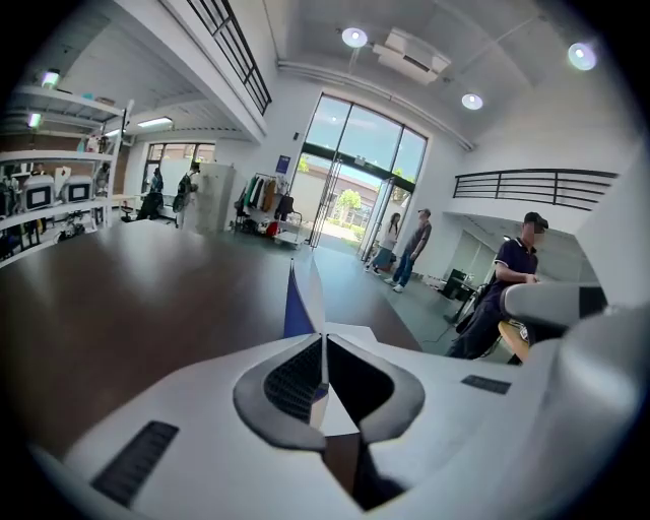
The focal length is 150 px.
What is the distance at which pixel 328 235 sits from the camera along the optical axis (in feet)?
14.324

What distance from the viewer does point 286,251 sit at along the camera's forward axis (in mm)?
3110

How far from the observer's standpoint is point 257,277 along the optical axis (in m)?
0.424

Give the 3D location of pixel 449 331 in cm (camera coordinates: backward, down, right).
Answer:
(-189.0, 113.8, 201.1)

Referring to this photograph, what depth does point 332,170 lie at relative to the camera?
370.9 centimetres

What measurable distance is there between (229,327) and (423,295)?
395.0cm

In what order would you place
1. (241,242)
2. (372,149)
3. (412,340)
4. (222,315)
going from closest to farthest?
(222,315) < (412,340) < (241,242) < (372,149)

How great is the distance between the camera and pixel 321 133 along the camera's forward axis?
3.363 meters

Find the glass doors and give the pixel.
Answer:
(375, 217)

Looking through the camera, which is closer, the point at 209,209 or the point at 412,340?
the point at 412,340

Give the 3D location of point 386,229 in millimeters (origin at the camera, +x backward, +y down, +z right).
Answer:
(-3191, -689, 1402)

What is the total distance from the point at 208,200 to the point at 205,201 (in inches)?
3.45

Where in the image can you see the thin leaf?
(302, 302)

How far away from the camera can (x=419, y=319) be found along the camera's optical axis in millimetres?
2060

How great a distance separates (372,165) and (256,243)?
3620 mm

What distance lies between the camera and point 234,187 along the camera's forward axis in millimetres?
3370

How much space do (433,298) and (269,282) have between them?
4.074 metres

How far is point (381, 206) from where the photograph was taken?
360.0 centimetres
